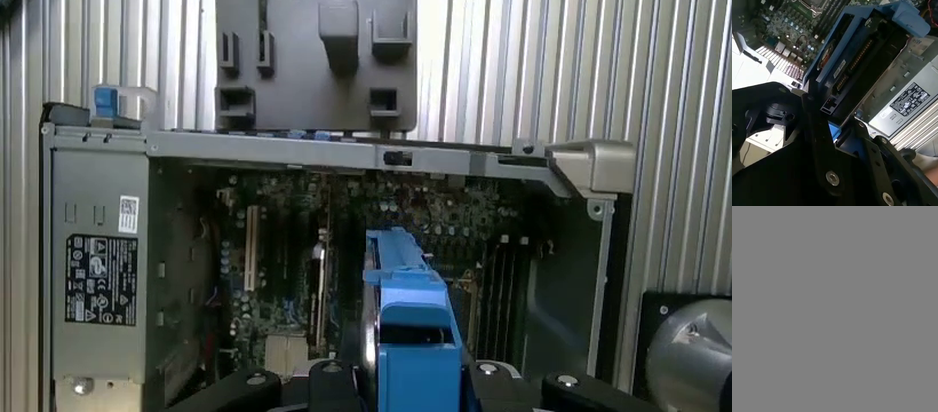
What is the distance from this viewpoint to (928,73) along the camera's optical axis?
326mm

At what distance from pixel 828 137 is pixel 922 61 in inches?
12.31

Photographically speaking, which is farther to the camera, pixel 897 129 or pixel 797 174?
pixel 897 129

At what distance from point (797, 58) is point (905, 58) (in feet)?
0.830

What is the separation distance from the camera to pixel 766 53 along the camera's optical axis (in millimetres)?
344

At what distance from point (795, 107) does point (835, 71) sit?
0.040m

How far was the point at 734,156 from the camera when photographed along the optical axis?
6.4 centimetres

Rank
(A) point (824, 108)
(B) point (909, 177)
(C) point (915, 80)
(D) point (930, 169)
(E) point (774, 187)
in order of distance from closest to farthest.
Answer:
(E) point (774, 187), (B) point (909, 177), (A) point (824, 108), (C) point (915, 80), (D) point (930, 169)

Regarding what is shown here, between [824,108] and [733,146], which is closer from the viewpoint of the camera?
[733,146]

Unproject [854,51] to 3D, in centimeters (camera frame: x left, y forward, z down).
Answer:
(-1.2, 10.8, -3.2)

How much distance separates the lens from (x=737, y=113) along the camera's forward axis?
0.072 m

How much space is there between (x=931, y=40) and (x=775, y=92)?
35.5 cm

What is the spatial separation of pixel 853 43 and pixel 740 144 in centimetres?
9.2

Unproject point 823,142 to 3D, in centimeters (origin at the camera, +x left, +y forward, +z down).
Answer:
(0.5, 8.0, 1.9)

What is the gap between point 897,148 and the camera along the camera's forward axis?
2.130 feet

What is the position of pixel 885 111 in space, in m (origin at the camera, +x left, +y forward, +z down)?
(-0.105, 0.362, 0.017)

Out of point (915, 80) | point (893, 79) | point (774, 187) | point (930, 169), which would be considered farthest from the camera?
point (930, 169)

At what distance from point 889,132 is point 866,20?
31.8 cm

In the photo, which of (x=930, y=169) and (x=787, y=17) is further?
(x=930, y=169)

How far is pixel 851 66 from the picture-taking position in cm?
10.7

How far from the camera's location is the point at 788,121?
0.105m

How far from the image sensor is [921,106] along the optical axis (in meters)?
0.362

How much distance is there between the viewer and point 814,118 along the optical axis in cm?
9.4
